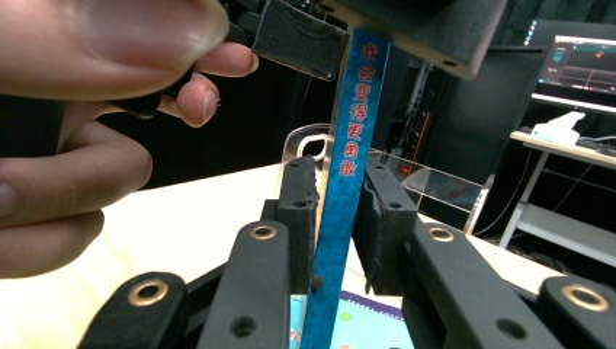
Tell me the distance from the camera to the surface at <371, 226>.
Answer: 83mm
How much farther away does the surface at <164, 150> sit than the surface at <51, 230>?
Answer: 1179mm
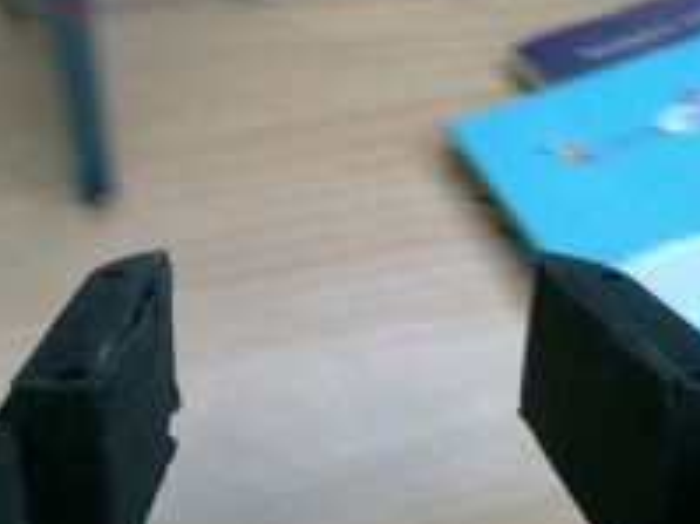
Tell me the distance from the camera to the surface at <543, 233>.
Answer: 185mm
How much farther away does the surface at <184, 297> sit than the surface at <26, 501>?
Answer: 103mm
